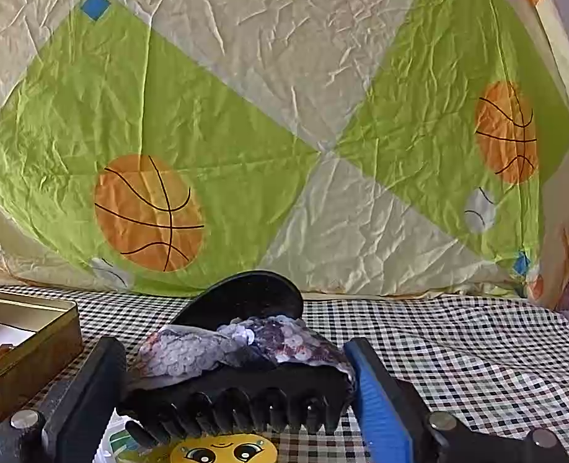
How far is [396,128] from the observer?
50.2cm

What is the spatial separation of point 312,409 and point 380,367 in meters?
0.023

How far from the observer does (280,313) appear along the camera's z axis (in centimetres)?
11.7

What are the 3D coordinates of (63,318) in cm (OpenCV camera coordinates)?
(-21.3, 8.4, 31.8)

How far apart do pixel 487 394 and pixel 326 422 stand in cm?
28.0

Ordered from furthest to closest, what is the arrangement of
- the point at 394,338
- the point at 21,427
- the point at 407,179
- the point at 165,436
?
1. the point at 407,179
2. the point at 394,338
3. the point at 165,436
4. the point at 21,427

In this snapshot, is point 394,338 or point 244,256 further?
point 244,256

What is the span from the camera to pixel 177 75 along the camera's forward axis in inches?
18.18

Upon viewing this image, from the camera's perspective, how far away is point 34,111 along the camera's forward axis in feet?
1.448

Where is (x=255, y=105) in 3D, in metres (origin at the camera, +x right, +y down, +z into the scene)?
(-0.036, -0.164, 0.480)

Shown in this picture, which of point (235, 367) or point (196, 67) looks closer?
point (235, 367)

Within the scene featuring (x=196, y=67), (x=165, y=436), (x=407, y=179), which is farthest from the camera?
(x=407, y=179)

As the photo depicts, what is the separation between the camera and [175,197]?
0.486m

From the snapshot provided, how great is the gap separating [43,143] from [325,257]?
0.433 meters

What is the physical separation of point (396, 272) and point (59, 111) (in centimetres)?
53.0

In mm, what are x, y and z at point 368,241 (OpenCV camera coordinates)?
(117, 14, 521)

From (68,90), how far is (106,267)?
26.4cm

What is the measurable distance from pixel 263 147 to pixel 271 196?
0.214 feet

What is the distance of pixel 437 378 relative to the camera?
33.4 cm

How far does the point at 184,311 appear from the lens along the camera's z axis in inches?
4.73

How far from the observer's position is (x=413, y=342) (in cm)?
40.8

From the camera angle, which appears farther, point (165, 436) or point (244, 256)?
point (244, 256)

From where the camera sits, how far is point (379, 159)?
505mm
